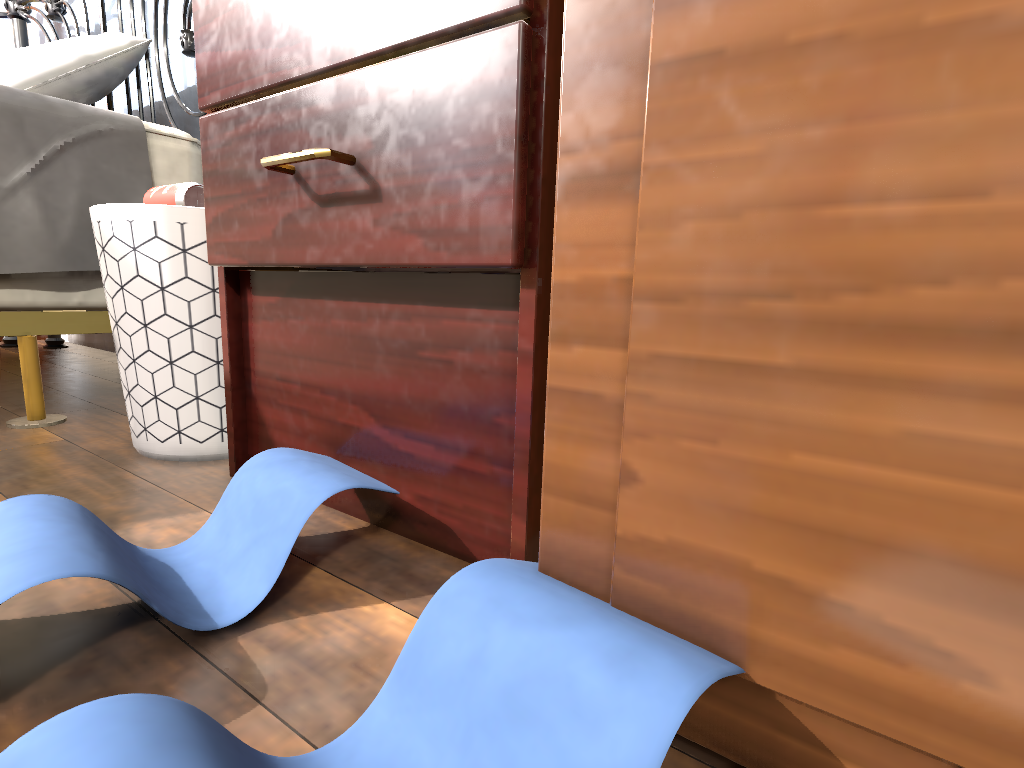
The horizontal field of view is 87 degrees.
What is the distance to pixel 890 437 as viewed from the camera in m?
0.252

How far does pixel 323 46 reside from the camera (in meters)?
0.538

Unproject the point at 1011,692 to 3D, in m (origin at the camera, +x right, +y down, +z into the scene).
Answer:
(0.222, 0.137, 0.238)

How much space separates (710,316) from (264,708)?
0.383 metres

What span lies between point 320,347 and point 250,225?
0.167 m

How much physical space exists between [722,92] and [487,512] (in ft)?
1.338

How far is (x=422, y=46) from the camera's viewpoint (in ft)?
1.569

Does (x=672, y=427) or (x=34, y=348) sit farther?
(x=34, y=348)

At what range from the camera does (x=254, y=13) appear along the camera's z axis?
594mm

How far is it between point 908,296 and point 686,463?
0.134 meters

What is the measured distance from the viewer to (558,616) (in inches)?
12.51

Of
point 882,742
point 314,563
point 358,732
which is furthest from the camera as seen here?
point 314,563

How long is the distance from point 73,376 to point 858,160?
1908 millimetres

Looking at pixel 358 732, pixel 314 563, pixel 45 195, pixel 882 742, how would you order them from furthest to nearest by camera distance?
pixel 45 195 → pixel 314 563 → pixel 358 732 → pixel 882 742

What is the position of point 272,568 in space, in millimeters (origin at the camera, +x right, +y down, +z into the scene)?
(-211, 162, 472)

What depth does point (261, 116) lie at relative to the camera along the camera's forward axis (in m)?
0.610

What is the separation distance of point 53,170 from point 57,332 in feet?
0.978

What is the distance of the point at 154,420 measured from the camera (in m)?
0.830

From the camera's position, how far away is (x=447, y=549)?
58.0cm

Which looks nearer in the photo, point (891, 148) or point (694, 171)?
point (891, 148)

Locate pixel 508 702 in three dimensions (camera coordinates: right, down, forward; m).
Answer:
(-0.002, 0.172, 0.291)

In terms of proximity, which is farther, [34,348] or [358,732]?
[34,348]

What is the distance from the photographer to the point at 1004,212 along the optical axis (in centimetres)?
22.0
